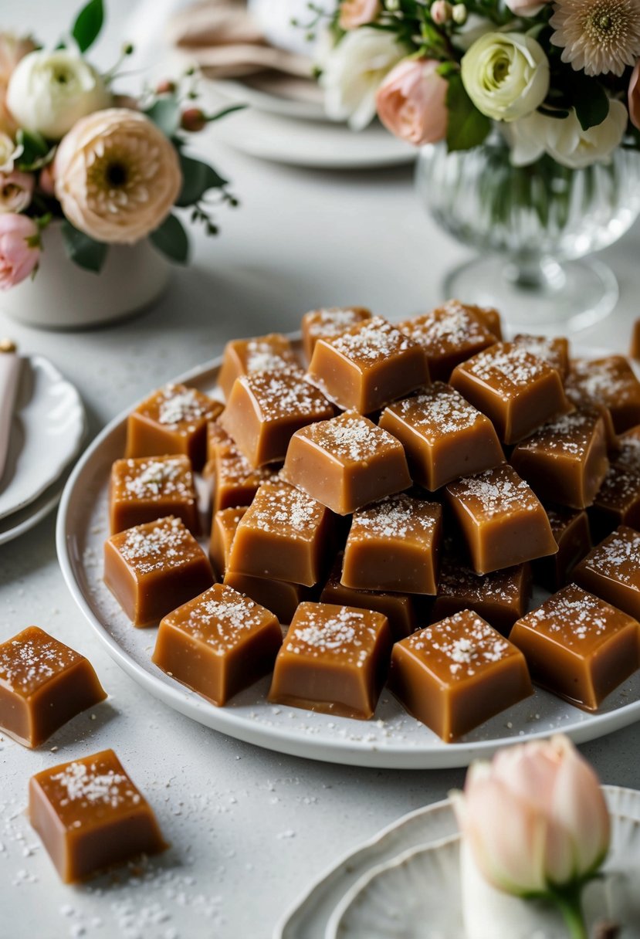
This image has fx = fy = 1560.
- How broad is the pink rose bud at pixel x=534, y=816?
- approx. 3.0cm
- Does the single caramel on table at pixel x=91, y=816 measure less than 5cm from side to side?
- yes
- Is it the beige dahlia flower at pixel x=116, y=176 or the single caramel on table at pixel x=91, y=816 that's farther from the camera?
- the beige dahlia flower
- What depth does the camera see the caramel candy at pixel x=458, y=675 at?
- approx. 39.0cm
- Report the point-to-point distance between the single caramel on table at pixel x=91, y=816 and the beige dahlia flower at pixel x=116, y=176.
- approx. 22.2cm
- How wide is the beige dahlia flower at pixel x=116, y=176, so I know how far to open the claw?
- approx. 4.4cm
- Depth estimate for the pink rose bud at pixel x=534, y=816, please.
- approx. 32.7cm
